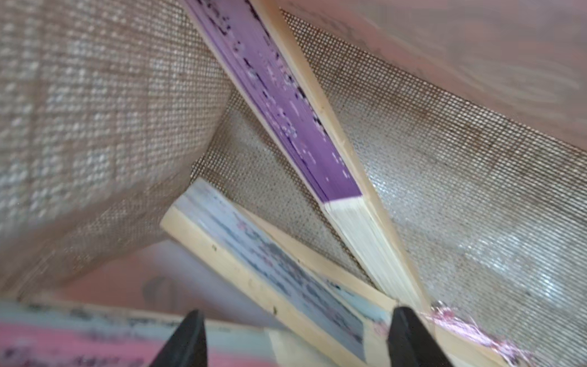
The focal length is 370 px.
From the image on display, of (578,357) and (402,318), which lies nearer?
(402,318)

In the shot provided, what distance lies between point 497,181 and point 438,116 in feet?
0.156

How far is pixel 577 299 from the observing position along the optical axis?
0.207 m

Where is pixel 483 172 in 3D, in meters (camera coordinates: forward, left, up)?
(0.218, -0.109, 0.007)

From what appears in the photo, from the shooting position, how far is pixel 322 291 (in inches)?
7.59

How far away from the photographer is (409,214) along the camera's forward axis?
0.754ft

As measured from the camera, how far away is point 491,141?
0.689ft

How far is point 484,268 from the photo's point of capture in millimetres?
221

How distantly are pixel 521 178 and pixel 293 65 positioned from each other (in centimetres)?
15.3

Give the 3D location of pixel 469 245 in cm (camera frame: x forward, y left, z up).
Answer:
(22.3, -10.1, -3.1)

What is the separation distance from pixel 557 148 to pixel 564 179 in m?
0.018

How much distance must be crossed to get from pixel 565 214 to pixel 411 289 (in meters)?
0.093

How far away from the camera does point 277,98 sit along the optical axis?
14.7cm

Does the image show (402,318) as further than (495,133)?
No

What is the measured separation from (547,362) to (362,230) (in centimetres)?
11.7

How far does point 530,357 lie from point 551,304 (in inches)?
1.09

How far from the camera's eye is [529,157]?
20.6cm

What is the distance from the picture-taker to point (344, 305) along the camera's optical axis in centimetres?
19.5

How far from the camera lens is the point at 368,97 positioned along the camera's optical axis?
0.221 meters

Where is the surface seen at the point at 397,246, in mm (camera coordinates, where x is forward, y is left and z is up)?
(193, -52, -27)
